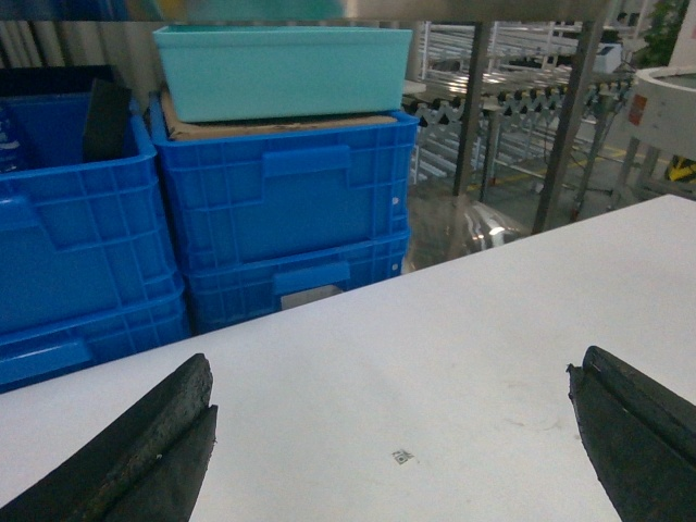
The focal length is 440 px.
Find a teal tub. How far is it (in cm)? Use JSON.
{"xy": [283, 66], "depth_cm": 53.1}
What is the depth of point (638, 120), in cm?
179.6
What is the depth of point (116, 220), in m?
0.425
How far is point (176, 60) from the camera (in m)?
0.496
